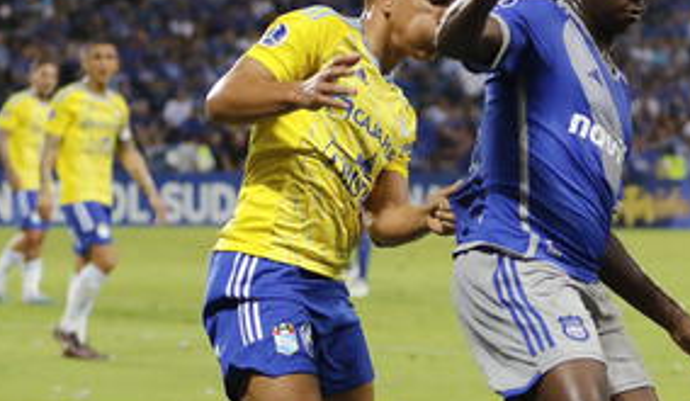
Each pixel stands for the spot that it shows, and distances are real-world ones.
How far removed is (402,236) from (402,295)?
819 inches

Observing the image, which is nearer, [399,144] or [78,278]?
[399,144]

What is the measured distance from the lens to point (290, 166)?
26.4 feet

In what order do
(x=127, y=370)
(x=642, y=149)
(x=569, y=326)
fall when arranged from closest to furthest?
1. (x=569, y=326)
2. (x=127, y=370)
3. (x=642, y=149)

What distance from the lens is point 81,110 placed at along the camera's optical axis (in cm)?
2378

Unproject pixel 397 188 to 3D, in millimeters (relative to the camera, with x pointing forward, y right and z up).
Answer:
(8206, 165, 38)

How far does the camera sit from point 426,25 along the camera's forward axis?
8.06m

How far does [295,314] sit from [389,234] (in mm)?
409

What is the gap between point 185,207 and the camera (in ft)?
148

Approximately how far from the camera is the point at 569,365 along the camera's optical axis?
728 cm

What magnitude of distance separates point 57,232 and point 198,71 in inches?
303

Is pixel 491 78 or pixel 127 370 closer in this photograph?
pixel 491 78

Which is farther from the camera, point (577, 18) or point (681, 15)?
point (681, 15)

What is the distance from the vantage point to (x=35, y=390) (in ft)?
60.3

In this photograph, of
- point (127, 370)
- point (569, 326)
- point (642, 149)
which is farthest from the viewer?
point (642, 149)

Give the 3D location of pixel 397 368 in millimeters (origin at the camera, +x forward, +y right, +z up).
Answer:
(20348, 408, -1315)

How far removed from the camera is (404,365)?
20.6 metres

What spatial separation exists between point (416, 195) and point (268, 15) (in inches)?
301

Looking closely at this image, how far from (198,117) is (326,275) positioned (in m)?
40.9

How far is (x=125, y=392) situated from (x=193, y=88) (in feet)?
103

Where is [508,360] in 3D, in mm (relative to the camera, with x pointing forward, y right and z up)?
(7395, 468, -458)

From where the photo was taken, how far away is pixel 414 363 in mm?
20795

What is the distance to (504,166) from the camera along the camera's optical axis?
24.9 feet
